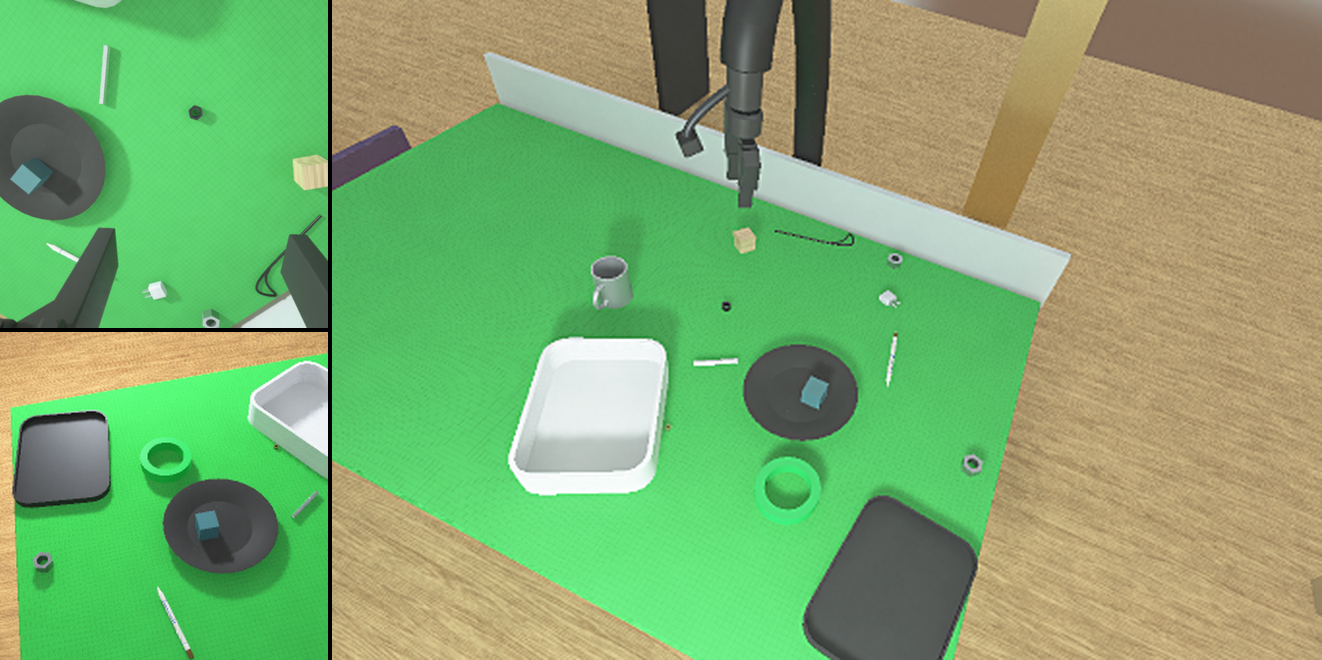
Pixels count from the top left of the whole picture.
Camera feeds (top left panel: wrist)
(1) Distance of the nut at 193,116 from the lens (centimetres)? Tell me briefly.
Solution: Along the camera's viewing axis, the nut at 193,116 is 36.5cm out.
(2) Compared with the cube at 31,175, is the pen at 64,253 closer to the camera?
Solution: No
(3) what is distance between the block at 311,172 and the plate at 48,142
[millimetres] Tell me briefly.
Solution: The direct distance between the block at 311,172 and the plate at 48,142 works out to 412mm.
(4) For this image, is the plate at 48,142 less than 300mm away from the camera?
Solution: No
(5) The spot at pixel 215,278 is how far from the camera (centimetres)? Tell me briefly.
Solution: In camera coordinates, the spot at pixel 215,278 has a depth of 46.8cm.
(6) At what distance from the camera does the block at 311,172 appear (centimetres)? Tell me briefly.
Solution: The distance from the camera to the block at 311,172 is 34.5cm.
